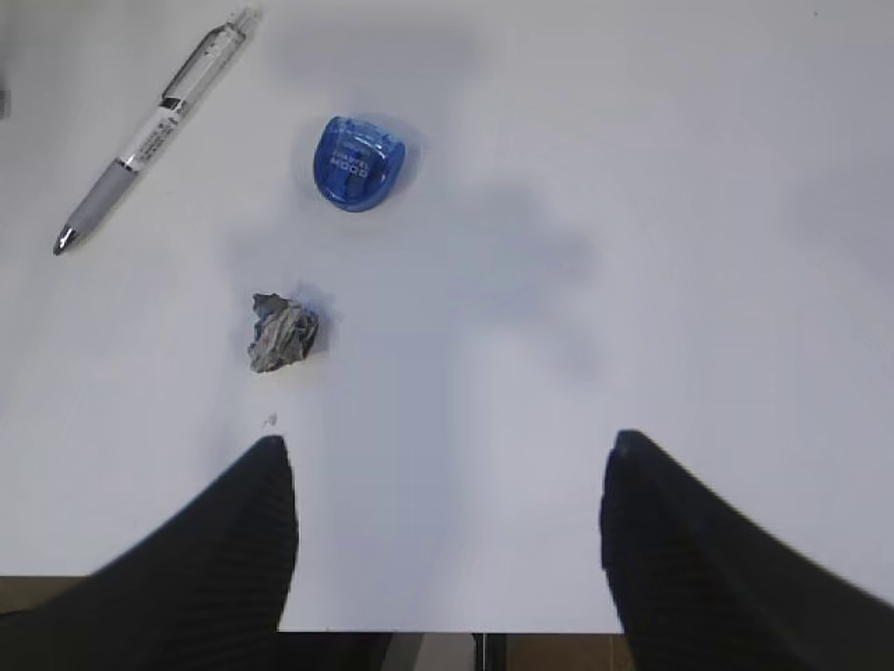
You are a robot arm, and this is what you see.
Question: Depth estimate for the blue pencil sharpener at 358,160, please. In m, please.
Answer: approximately 0.306 meters

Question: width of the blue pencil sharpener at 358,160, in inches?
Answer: approximately 1.5 inches

